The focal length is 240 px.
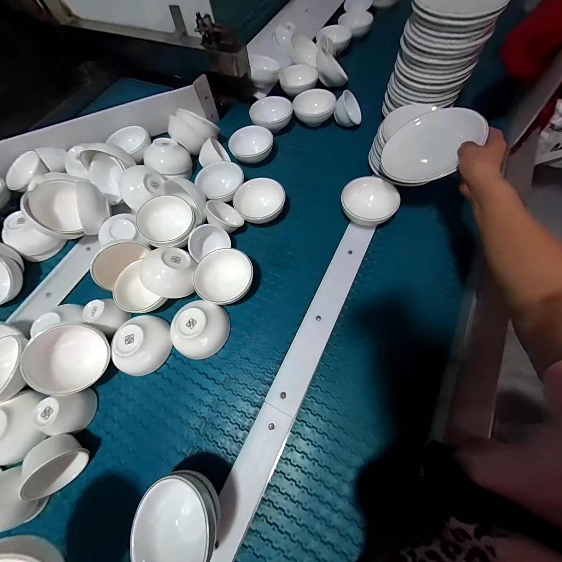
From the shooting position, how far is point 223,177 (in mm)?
593

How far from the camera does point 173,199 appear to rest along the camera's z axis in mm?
541

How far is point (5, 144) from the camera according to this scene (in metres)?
0.654

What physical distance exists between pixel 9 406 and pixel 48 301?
213 mm

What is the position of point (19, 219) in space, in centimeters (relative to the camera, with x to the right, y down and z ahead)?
(-56.1, -13.2, 52.2)

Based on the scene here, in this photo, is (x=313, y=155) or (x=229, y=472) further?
(x=313, y=155)

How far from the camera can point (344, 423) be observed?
39.3 cm

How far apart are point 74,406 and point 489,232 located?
712mm

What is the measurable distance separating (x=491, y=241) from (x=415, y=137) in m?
0.269

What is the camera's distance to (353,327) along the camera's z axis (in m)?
0.453

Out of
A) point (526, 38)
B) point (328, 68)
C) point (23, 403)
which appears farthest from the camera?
point (328, 68)

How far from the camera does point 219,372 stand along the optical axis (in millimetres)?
445

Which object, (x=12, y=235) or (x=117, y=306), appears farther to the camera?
(x=12, y=235)

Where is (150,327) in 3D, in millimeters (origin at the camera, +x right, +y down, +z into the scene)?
(-242, 87, 450)

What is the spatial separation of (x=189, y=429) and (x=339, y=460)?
0.818 ft

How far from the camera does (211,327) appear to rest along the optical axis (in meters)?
0.447

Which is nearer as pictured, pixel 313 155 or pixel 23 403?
pixel 23 403

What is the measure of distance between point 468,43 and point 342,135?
290 mm

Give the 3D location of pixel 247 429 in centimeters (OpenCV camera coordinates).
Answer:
(-5.5, 24.8, 40.5)

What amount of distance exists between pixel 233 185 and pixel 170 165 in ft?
0.562

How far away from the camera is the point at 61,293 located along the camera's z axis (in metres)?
0.548

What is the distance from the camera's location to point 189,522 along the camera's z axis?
34.0cm

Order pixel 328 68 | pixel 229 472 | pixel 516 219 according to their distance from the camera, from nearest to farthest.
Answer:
pixel 516 219, pixel 229 472, pixel 328 68
